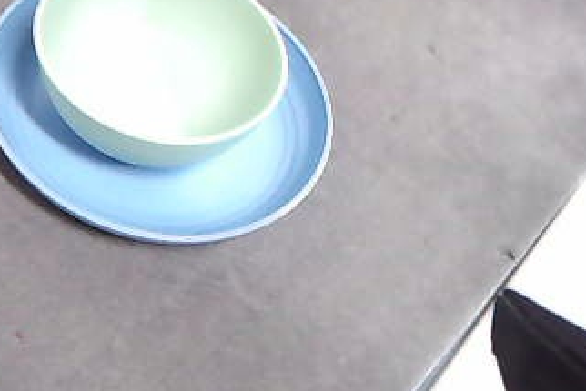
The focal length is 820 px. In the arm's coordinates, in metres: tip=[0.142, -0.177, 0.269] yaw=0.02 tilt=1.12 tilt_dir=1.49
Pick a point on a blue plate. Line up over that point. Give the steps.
Blue plate: at (219, 199)
Spot straight below the gripper: below the picture
Error right in the picture ≈ 0.063 m
Error up in the picture ≈ 0.210 m
Picture right, in the arm's axes = (cos(yaw), sin(yaw)) = (cos(0.02), sin(0.02)) = (1.000, 0.020)
Picture up, in the arm's axes = (-sin(yaw), cos(yaw)) = (-0.020, 1.000)
Move = error right × picture right + error up × picture up = 0.063 × (1.000, 0.020) + 0.210 × (-0.020, 1.000) = (0.059, 0.211) m
Goal = tip + move = (0.142, -0.177) + (0.059, 0.211) = (0.201, 0.034) m
Length of the move = √(0.059² + 0.211²) = 0.219 m
Lined up already (within 0.02 m)? 0.219 ≥ 0.02, so no
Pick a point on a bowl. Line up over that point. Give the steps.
Bowl: at (162, 59)
Spot straight below the gripper: below the picture
Error right in the picture ≈ 0.030 m
Error up in the picture ≈ 0.311 m
Picture right, in the arm's axes = (cos(yaw), sin(yaw)) = (cos(0.02), sin(0.02)) = (1.000, 0.020)
Picture up, in the arm's axes = (-sin(yaw), cos(yaw)) = (-0.020, 1.000)
Move = error right × picture right + error up × picture up = 0.030 × (1.000, 0.020) + 0.311 × (-0.020, 1.000) = (0.024, 0.312) m
Goal = tip + move = (0.142, -0.177) + (0.024, 0.312) = (0.166, 0.135) m
Length of the move = √(0.024² + 0.312²) = 0.313 m
Lined up already (within 0.02 m)? 0.313 ≥ 0.02, so no
